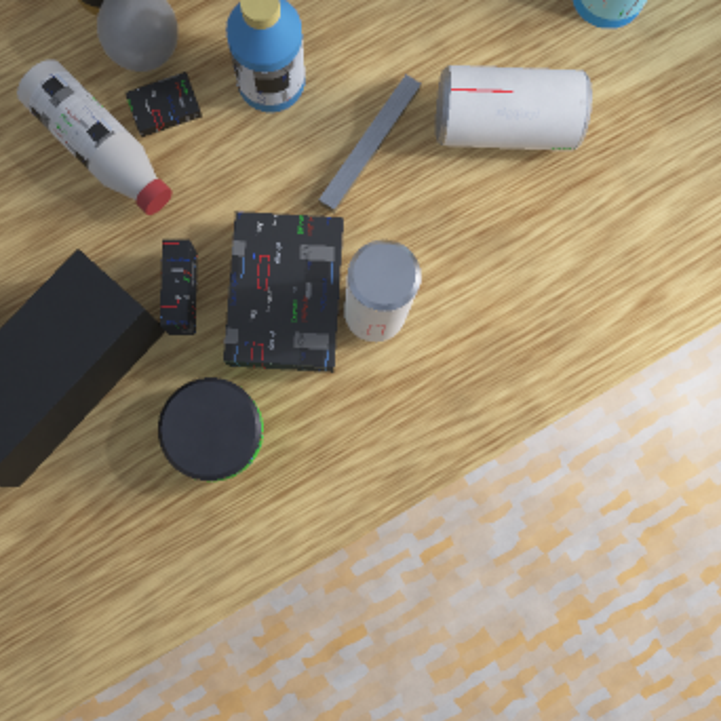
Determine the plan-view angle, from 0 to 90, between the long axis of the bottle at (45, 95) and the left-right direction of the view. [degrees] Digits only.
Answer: 45
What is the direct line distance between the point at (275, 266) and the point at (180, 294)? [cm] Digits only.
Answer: 8.2
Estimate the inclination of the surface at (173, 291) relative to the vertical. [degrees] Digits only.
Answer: 90
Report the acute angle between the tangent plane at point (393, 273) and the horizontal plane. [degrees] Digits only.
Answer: 0
